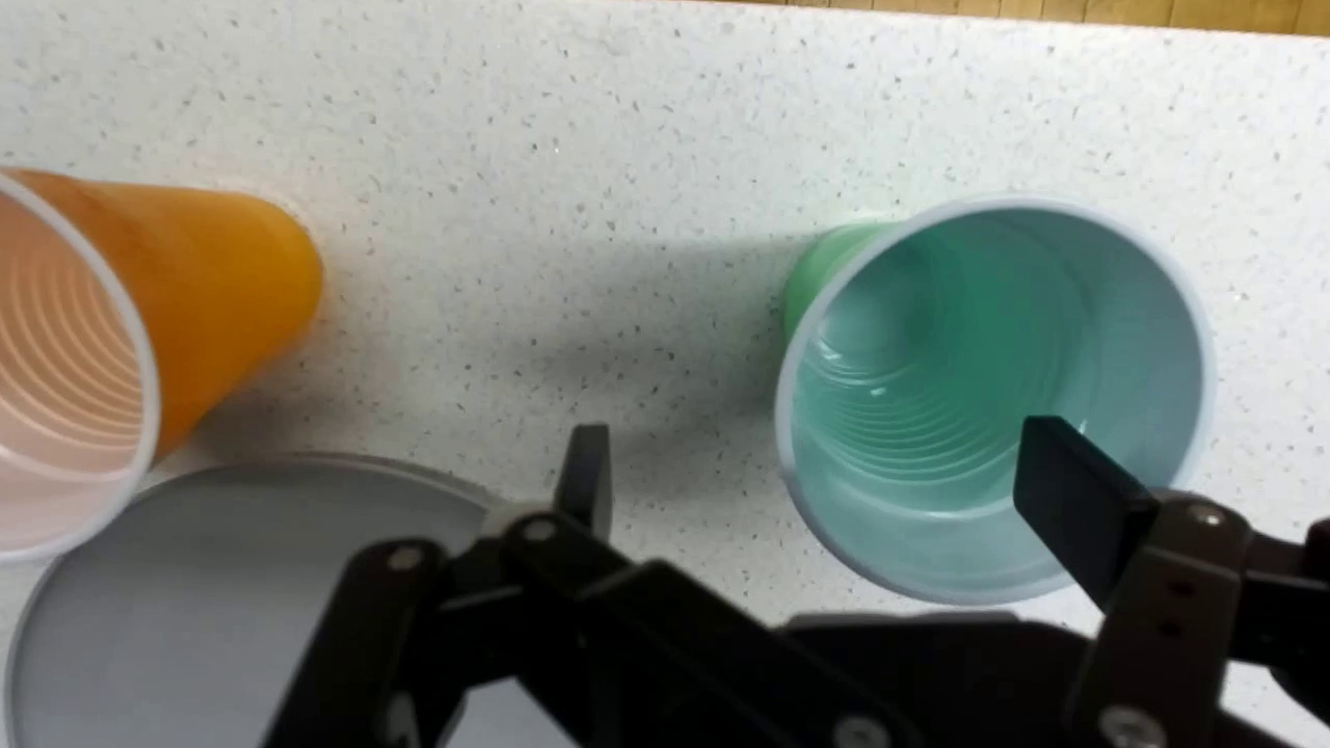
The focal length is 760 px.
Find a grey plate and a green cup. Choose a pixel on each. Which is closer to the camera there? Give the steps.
Grey plate: pixel (168, 621), depth ~ 30.5 cm
Green cup: pixel (990, 313), depth ~ 24.3 cm
Compare the depths: 24.3 < 30.5
Answer: green cup
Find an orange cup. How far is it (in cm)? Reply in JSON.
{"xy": [163, 276], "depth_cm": 17.1}
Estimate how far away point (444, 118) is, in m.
0.26
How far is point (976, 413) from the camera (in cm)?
23.5
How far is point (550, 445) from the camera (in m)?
0.29
